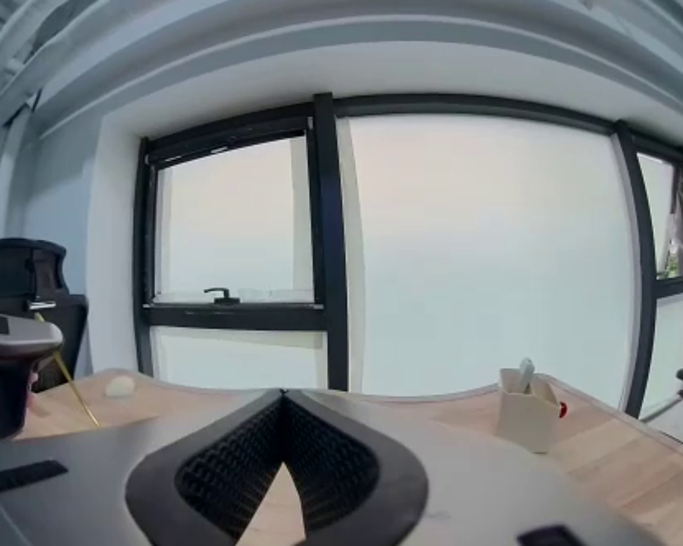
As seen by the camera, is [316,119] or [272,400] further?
[316,119]

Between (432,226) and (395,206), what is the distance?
15.6 centimetres

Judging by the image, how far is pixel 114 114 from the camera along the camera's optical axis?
25.54 inches

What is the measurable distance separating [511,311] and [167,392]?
3.934ft

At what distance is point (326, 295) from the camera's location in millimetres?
847

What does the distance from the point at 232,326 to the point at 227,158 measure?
0.730 metres

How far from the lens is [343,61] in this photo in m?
0.702

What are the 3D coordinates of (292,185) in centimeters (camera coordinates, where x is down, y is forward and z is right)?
(-35.6, 95.1, -19.2)

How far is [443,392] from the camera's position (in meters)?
0.926

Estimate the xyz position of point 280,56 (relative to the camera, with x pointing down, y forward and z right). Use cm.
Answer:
(-71.2, 63.8, -17.0)

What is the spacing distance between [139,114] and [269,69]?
0.602 metres

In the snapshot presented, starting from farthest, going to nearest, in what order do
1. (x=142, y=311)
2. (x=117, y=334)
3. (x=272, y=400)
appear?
(x=142, y=311), (x=117, y=334), (x=272, y=400)

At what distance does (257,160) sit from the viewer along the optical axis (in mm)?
953

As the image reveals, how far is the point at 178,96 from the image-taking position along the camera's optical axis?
2.289 feet

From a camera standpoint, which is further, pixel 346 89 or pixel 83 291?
pixel 346 89

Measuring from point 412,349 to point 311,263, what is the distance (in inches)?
19.66

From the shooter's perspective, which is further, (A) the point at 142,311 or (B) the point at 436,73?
(A) the point at 142,311

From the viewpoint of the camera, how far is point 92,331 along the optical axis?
24.72 inches

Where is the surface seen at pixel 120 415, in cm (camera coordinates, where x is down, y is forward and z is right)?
(31.7, 36.2, -45.2)

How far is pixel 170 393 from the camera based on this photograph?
510mm

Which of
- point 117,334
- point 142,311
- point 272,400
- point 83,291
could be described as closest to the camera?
point 272,400

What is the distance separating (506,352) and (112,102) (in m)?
1.929

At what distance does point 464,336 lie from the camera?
3.041 feet
